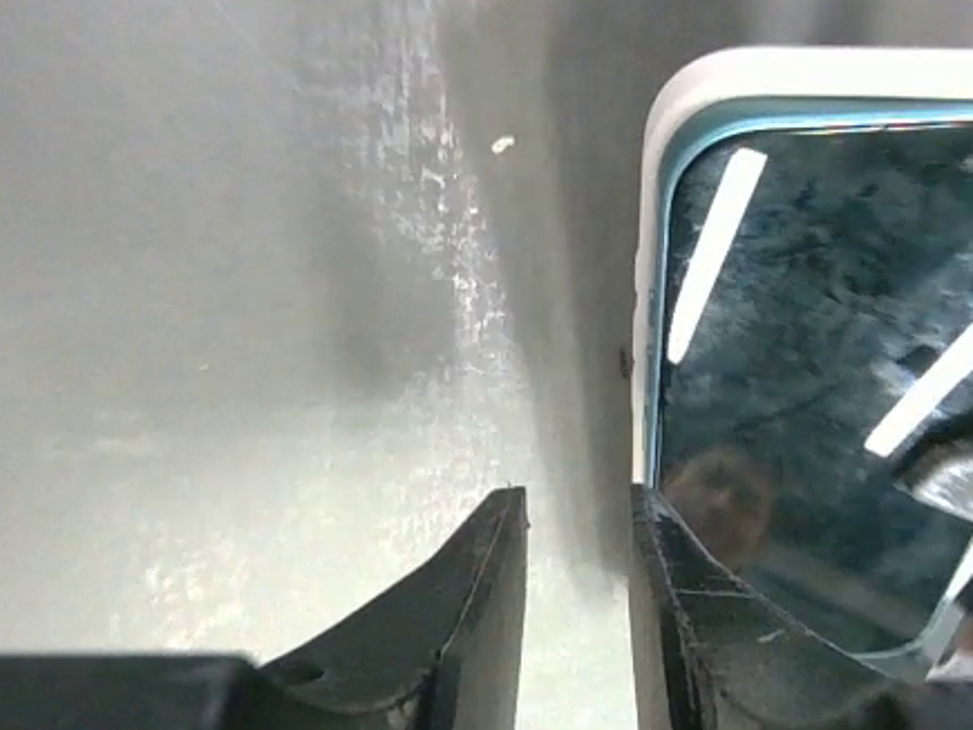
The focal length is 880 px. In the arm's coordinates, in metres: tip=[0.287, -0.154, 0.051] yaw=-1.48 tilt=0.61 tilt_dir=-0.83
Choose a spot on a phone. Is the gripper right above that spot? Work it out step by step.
Phone: pixel (902, 240)
Going straight down, the gripper lands at: (487, 414)
Gap right in the picture: about 0.047 m
Gap up in the picture: about 0.045 m
Picture right, in the arm's axes = (cos(yaw), sin(yaw)) = (cos(-1.48), sin(-1.48)) = (0.091, -0.996)
Picture up, in the arm's axes = (-sin(yaw), cos(yaw)) = (0.996, 0.091)
Move = gap right * picture right + gap up * picture up = 0.047 * (0.091, -0.996) + 0.045 * (0.996, 0.091) = (0.049, -0.043) m
Target = tip + move = (0.287, -0.154) + (0.049, -0.043) = (0.336, -0.197) m
Length of the move = sqrt(0.049^2 + (-0.043)^2) = 0.065 m
Lined up (within 0.02 m)? 0.065 >= 0.02, so no
